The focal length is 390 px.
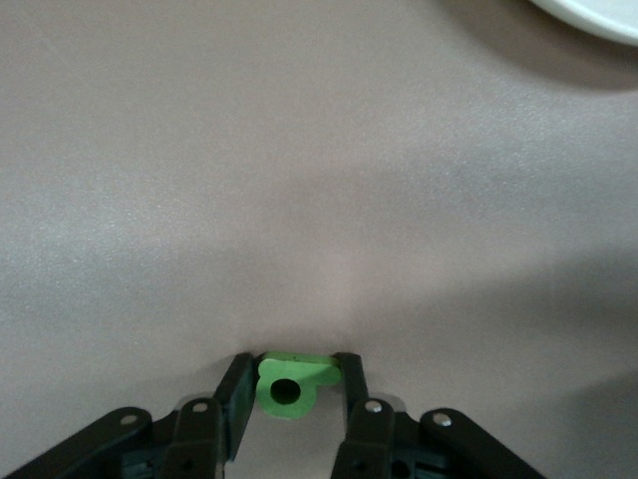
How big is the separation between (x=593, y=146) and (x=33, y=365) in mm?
244

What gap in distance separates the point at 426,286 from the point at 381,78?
0.277 feet

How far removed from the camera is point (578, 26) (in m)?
0.14

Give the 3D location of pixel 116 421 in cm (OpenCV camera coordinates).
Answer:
(-5.7, 5.0, 10.7)

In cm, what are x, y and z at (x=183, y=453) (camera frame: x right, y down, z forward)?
(-3.2, 4.8, 8.8)

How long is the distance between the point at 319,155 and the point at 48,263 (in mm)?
117

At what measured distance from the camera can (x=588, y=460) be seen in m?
0.16

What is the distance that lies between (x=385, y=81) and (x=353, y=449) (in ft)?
0.42

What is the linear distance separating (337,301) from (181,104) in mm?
99

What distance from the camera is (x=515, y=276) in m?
0.16

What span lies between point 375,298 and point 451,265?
33 millimetres

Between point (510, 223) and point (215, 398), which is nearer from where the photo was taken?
point (215, 398)

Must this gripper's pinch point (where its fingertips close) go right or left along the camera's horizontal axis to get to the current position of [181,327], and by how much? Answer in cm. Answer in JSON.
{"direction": "left", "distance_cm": 4.7}

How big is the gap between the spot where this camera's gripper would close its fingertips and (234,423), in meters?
0.04

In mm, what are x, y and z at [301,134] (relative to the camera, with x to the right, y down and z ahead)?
(-8, -43, 151)

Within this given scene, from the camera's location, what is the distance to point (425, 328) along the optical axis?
0.519ft

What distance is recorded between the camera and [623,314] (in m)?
0.16

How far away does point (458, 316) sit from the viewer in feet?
0.52

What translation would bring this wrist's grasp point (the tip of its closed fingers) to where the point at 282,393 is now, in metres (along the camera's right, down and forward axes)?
(-0.006, -0.001, -0.008)

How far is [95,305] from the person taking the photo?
6.09 inches

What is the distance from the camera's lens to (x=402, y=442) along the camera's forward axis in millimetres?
107

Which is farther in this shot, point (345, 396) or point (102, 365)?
point (102, 365)

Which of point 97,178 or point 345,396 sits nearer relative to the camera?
point 345,396

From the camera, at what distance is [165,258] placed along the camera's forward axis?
0.505 feet

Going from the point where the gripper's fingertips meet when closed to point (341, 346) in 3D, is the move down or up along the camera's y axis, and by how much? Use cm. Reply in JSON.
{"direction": "up", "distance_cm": 2.0}
